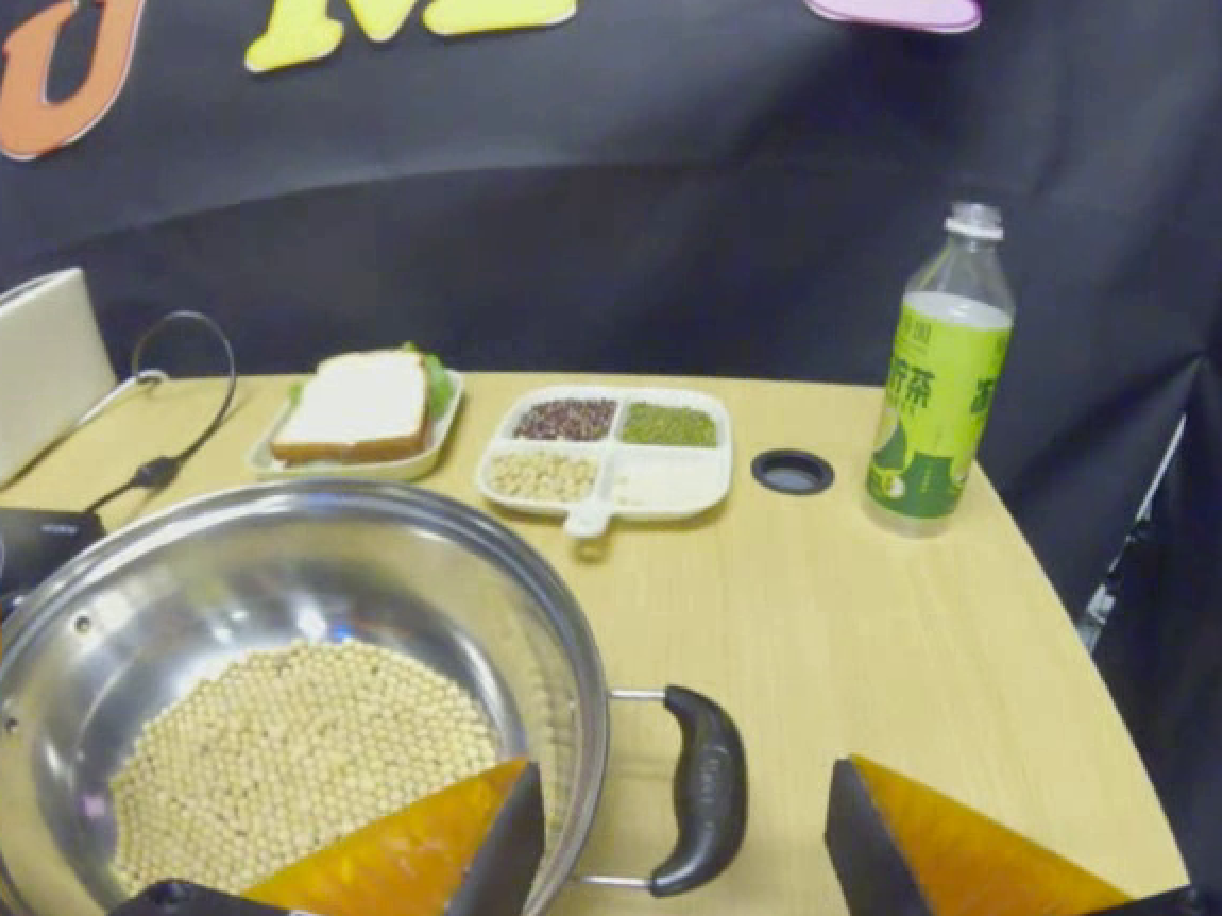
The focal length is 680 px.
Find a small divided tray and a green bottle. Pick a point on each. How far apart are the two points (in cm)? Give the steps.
Small divided tray: at (668, 479), depth ≈ 43.1 cm
Green bottle: at (951, 341), depth ≈ 32.8 cm
Difference in the image plane ≈ 16.9 cm
Depth difference = 43.1 - 32.8 = 10.3 cm
Total distance = sqrt(difference in the image plane^2 + depth difference^2) = sqrt(16.9^2 + 10.3^2) = 19.8 cm
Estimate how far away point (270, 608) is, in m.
0.291
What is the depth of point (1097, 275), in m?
0.604
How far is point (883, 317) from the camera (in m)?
0.674
